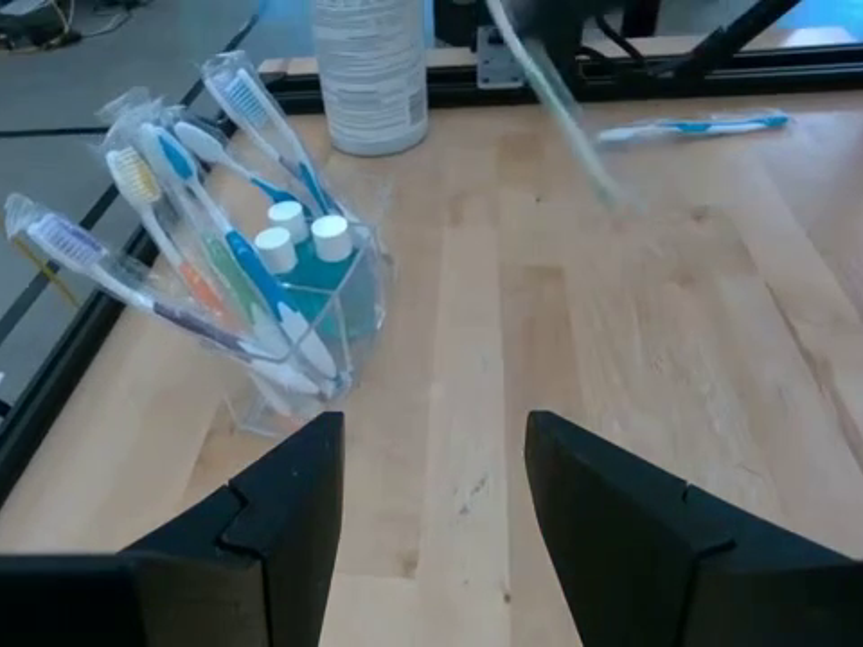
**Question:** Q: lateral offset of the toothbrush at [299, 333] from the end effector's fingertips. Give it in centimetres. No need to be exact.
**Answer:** Left by 6 centimetres.

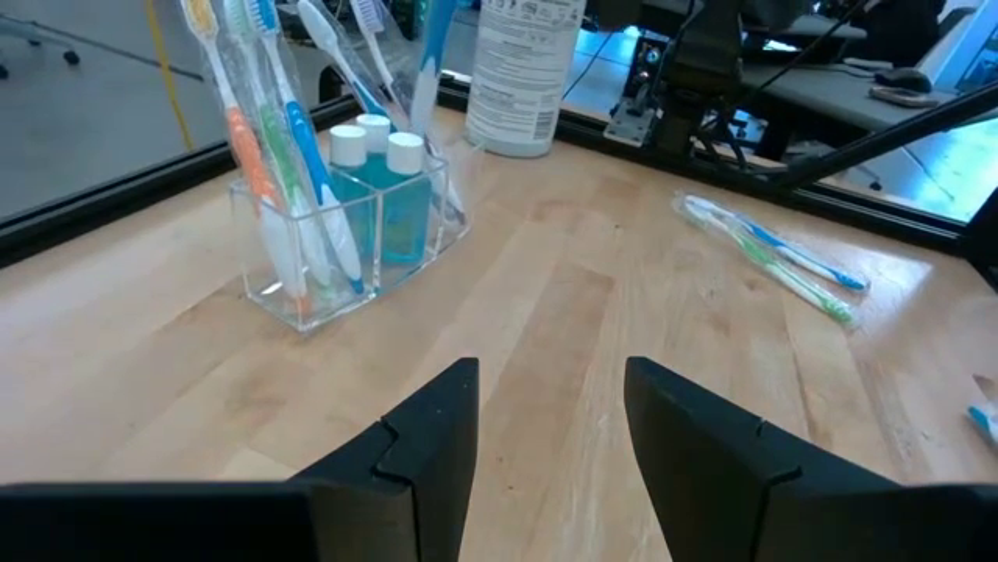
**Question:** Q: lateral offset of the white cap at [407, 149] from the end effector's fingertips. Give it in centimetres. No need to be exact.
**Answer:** Left by 7 centimetres.

